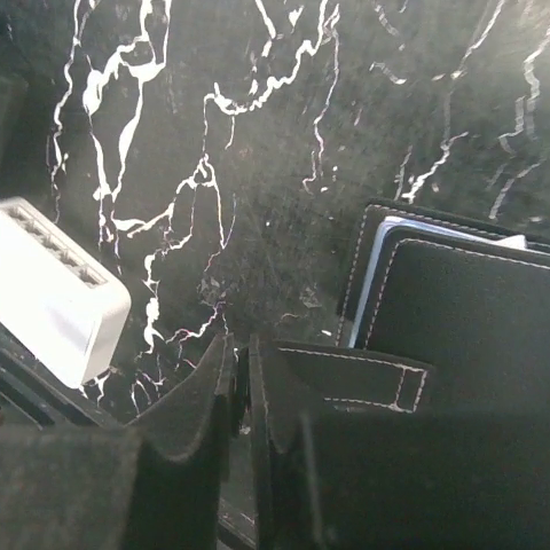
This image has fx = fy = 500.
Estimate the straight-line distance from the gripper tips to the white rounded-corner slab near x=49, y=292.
approx. 15.9 centimeters
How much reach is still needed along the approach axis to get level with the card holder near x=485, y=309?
approx. 0.7 centimeters
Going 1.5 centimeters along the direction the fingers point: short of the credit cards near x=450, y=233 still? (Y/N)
Y
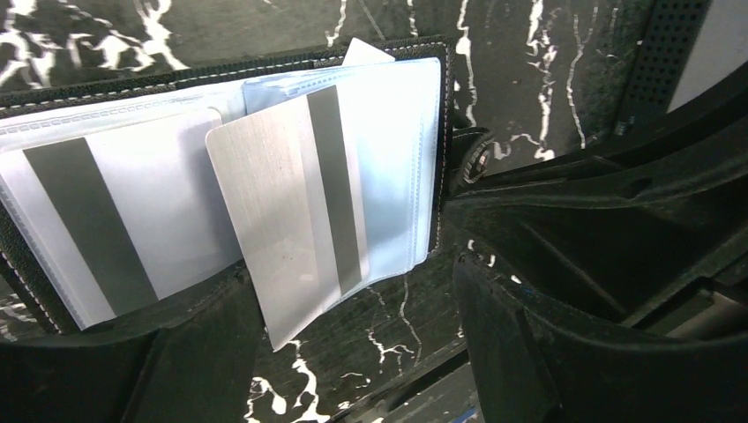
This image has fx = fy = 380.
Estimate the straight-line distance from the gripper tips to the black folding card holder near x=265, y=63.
approx. 7.8 centimeters
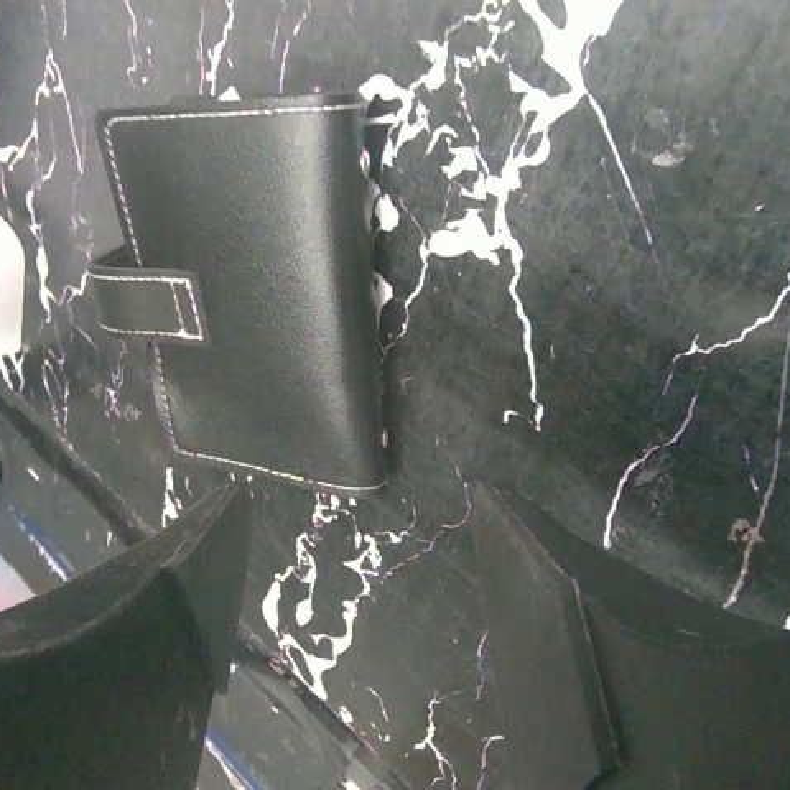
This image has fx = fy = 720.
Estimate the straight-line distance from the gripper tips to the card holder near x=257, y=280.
approx. 6.5 centimeters
